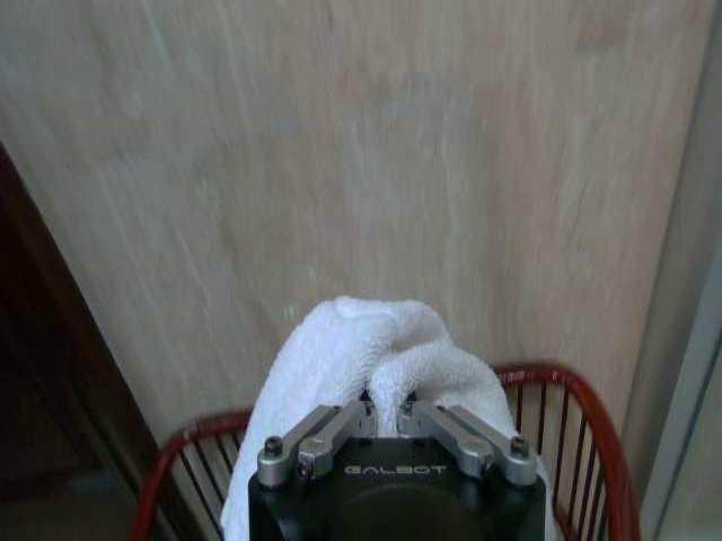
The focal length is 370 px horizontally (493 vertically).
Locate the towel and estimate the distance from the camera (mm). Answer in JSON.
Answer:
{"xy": [373, 349], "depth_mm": 169}

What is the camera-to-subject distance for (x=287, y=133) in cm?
26.1

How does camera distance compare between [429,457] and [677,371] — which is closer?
[429,457]

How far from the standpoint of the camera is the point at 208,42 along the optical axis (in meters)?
0.237

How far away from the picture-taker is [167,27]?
233 mm

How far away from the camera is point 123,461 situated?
375 mm

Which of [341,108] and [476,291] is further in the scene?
[476,291]

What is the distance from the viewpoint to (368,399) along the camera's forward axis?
0.164 metres

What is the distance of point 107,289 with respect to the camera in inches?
12.33

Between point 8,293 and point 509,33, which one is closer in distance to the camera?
point 509,33

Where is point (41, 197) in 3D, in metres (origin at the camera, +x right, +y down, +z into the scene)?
(-0.250, -0.045, 0.280)

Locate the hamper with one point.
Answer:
(587,429)

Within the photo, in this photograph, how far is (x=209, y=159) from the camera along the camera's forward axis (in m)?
0.268

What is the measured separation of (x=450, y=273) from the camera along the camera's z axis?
1.013 ft

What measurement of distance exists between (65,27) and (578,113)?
1.135 ft

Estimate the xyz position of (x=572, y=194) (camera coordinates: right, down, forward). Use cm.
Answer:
(16.2, -4.8, 28.3)

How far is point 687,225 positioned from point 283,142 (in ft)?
1.038

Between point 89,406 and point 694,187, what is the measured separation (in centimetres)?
53.7

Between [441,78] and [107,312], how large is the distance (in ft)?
1.042
